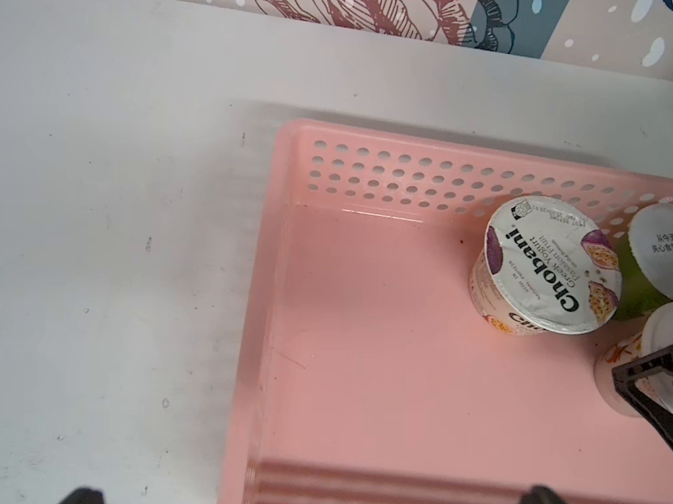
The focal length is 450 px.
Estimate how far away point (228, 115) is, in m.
0.392
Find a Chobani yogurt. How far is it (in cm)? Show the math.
Position in the image: (547, 268)
Edges: (545, 197), (545, 331)
Apparent size = 331 − 197 = 134 px
True size ≈ 9.3 cm
Distance = focal length × true size / apparent size = 450 × 9.3 / 134 = 31.2 cm
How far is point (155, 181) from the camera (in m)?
0.357
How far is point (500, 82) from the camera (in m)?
0.445
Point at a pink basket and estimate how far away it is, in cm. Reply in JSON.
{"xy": [406, 416], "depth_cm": 30.1}
